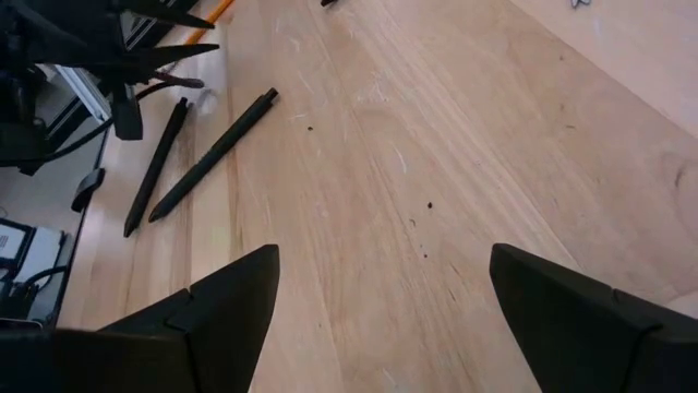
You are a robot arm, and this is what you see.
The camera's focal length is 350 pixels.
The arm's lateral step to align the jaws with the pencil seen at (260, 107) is 8 cm to the left.
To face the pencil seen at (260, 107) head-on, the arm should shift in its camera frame up.
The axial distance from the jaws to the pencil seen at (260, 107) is 16 cm.
